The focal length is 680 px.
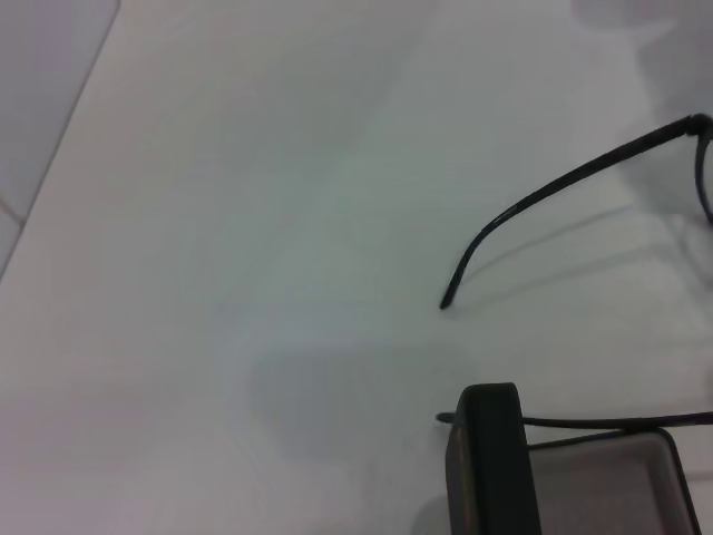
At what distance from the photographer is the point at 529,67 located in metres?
0.444

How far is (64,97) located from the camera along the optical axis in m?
0.497

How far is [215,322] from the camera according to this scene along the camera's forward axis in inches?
15.27

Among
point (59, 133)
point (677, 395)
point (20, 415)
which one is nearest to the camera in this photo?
point (677, 395)

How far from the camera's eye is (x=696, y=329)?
0.322 meters

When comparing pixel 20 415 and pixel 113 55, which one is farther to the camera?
pixel 113 55

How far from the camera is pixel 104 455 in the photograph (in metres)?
0.357

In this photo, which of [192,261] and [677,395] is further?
[192,261]

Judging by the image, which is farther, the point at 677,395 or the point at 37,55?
the point at 37,55

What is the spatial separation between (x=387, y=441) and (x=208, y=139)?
0.260 meters

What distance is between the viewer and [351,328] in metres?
0.365

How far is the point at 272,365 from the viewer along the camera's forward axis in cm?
36.4

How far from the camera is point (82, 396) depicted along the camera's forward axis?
1.250 ft

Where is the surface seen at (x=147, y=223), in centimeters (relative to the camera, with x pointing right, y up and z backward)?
(-13.2, 3.1, -44.6)

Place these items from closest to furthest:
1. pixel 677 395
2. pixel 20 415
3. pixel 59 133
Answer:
pixel 677 395
pixel 20 415
pixel 59 133

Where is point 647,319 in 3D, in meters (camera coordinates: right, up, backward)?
(0.144, -0.024, -0.329)

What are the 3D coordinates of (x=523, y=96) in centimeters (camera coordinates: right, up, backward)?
(11.0, 11.0, -43.0)

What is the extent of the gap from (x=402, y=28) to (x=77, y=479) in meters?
0.366

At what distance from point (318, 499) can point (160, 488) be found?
0.268ft

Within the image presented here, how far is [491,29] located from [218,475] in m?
0.342

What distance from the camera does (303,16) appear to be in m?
0.534

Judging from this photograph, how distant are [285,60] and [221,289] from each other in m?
0.201

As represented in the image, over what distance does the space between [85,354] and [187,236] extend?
0.093m
